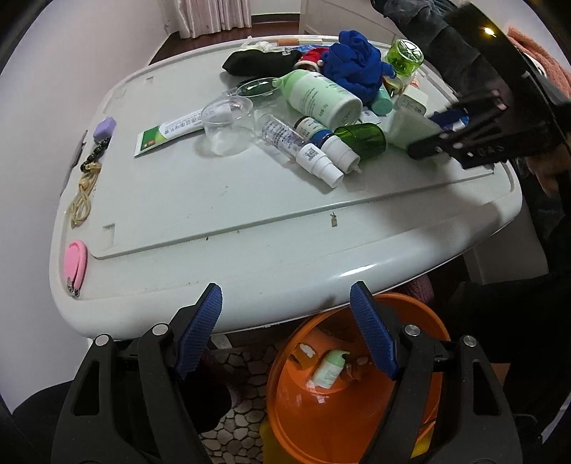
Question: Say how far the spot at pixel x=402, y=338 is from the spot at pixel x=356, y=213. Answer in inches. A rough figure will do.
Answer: 4 in

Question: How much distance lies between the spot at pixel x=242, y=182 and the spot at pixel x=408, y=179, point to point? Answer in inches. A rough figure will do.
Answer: 6 in

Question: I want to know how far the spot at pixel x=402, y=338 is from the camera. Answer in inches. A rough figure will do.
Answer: 3 in

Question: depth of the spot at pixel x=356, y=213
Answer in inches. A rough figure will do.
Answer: 7 in

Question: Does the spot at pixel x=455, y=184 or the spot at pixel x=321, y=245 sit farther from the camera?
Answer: the spot at pixel x=455, y=184

